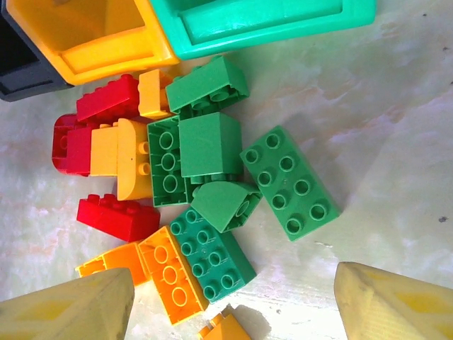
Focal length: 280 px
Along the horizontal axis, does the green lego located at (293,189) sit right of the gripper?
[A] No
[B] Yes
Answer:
B
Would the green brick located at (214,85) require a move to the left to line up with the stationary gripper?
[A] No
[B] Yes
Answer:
A
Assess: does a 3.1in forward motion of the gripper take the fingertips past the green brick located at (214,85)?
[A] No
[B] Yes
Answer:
A
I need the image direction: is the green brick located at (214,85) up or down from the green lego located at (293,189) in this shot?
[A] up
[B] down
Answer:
A
